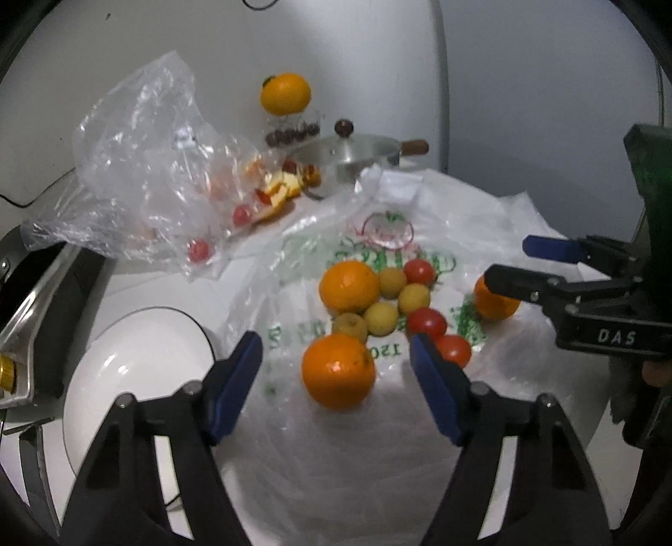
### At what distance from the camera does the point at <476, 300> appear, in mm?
171 millimeters.

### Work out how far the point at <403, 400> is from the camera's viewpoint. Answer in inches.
5.6 inches.

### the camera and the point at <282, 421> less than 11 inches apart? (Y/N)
Y.

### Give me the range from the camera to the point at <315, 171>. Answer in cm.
33.0 centimeters.

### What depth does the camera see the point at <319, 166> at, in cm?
32.0 centimeters.

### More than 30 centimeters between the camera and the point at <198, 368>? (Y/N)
N.

